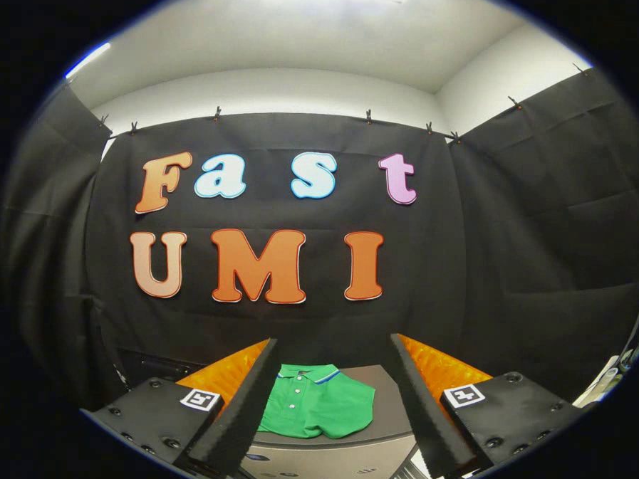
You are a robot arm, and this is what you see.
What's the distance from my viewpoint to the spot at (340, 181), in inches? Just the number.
41.4

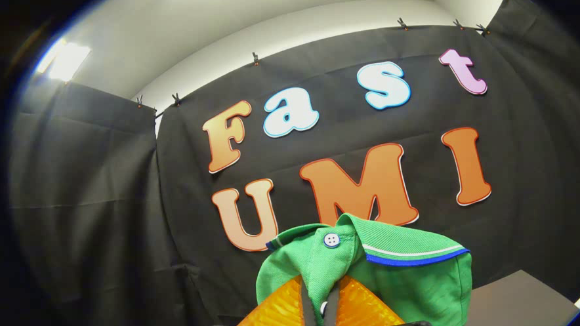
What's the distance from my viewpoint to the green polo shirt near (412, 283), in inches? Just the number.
3.8

